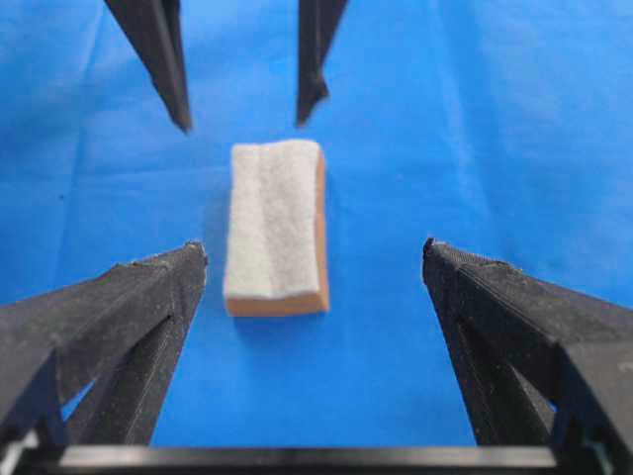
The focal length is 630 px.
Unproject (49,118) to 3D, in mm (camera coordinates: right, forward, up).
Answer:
(-192, 472, 87)

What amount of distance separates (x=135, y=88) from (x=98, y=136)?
0.163 feet

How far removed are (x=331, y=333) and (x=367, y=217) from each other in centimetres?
8.1

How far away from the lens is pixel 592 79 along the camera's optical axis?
43.1 centimetres

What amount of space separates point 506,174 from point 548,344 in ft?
1.06

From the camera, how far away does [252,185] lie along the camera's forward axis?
378 millimetres

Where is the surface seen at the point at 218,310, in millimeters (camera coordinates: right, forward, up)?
(-52, 374, -46)

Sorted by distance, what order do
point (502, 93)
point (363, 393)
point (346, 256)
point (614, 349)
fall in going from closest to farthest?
1. point (614, 349)
2. point (363, 393)
3. point (346, 256)
4. point (502, 93)

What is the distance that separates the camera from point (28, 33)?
527 millimetres

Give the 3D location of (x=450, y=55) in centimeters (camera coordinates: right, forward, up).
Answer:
(10.5, 45.7, 12.9)

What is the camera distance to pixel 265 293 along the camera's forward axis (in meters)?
0.34

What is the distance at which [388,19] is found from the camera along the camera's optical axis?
48.3 cm

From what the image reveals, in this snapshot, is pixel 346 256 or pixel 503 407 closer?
pixel 503 407

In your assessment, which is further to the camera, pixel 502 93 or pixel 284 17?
pixel 284 17

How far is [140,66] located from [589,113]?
33.0cm

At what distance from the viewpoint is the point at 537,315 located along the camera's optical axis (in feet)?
0.34

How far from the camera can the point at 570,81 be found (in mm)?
432

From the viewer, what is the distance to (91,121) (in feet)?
1.53

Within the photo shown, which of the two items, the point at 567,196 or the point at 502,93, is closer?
the point at 567,196

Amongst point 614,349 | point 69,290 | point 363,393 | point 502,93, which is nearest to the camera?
point 614,349

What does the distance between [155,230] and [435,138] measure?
0.20 meters

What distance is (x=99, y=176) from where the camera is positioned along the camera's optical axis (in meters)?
0.44

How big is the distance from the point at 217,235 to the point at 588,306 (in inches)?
12.35
